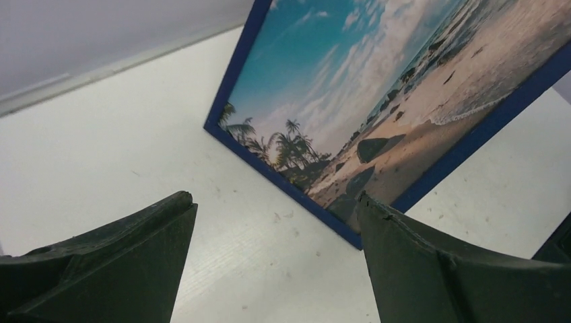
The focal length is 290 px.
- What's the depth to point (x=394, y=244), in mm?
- 97 mm from the camera.
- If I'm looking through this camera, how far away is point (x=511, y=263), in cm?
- Close to 6 cm.
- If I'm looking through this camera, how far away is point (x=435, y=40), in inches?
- Roughly 12 in.
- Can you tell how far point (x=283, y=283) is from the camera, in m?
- I'd say 0.44 m.
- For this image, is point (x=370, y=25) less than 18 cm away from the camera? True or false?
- false
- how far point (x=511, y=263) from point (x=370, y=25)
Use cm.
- Around 32 cm, point to point.
